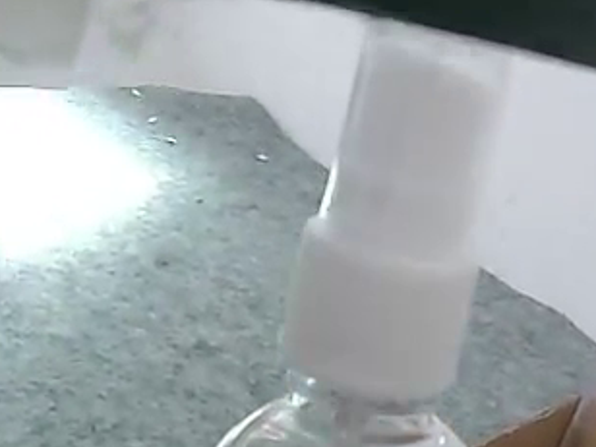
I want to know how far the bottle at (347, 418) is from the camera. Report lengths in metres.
About 0.113 m.
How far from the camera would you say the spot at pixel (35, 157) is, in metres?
About 0.556 m.
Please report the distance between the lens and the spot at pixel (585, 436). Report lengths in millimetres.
About 339 mm.
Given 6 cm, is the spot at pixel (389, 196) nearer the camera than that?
No.
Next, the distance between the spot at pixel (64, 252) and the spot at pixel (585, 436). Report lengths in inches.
About 10.6 in.
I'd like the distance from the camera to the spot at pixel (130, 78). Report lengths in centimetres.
About 88.8 cm.
